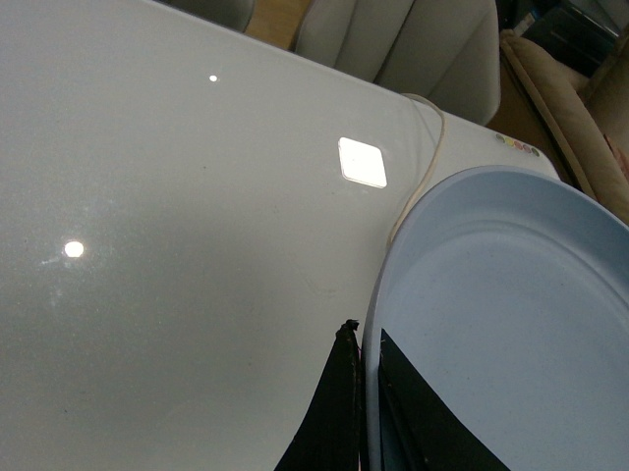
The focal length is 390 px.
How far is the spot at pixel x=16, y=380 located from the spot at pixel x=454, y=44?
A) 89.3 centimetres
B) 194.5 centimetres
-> A) 89.3 centimetres
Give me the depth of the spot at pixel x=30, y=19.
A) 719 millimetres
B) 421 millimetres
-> B) 421 millimetres
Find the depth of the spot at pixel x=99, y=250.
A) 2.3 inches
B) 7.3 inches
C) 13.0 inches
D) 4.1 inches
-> C) 13.0 inches
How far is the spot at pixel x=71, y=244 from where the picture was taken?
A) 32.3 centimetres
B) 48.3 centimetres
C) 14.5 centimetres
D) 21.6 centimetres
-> A) 32.3 centimetres
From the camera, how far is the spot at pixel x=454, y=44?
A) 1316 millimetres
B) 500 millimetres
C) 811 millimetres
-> C) 811 millimetres
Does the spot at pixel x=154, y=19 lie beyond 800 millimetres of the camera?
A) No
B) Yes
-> A) No
